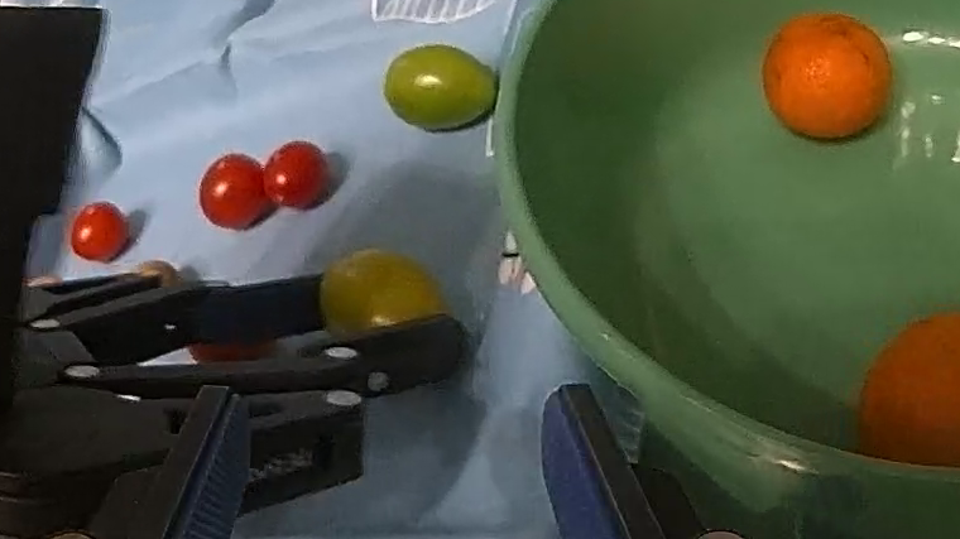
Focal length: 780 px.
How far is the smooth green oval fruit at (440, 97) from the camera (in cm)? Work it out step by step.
Physical span ≈ 3.4 cm
Endpoints: (440, 44), (440, 130)
Span in the image = 130 - 44 = 86 px
Distance from the camera = focal length · physical span / span in the image = 780 · 3.4 / 86 = 30.8 cm
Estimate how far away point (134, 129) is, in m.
0.42
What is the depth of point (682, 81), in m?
0.23
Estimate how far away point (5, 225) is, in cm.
12.6
